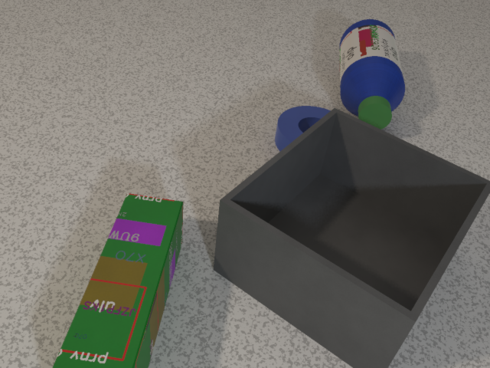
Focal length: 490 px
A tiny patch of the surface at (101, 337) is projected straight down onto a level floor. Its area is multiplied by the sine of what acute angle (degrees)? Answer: 90
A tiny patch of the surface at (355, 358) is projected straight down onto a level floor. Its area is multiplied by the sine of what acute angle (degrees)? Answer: 0
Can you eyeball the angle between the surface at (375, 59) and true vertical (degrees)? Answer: 81
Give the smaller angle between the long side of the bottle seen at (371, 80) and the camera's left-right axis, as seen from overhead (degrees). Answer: 82
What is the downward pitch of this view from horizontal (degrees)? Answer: 42
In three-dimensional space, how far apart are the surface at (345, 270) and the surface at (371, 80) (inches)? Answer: 7.9
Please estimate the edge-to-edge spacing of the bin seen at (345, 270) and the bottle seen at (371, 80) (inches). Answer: 2.5
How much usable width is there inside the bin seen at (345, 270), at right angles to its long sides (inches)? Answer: 4.7
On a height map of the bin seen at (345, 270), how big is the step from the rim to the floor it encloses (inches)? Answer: 2.5
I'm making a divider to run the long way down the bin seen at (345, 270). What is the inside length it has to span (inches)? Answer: 5.3
